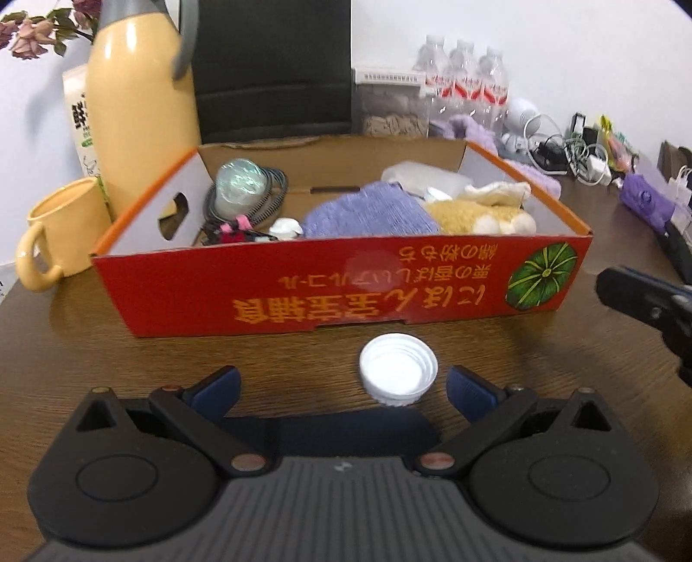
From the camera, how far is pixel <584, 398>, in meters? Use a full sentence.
The estimated depth of pixel <584, 398> from the camera is 0.076 m.
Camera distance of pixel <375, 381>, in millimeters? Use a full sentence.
Pixel <375, 381> lies at roughly 158 mm from the camera.
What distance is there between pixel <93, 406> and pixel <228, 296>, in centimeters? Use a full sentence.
The distance separating pixel <93, 406> and pixel <228, 296> is roughly 10.8 cm.
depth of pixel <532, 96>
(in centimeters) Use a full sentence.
The distance between the lens and pixel <532, 96> is 52.0 cm.
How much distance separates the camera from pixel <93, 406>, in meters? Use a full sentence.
The estimated depth of pixel <93, 406> from the camera is 0.070 m.
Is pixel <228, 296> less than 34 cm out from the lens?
yes
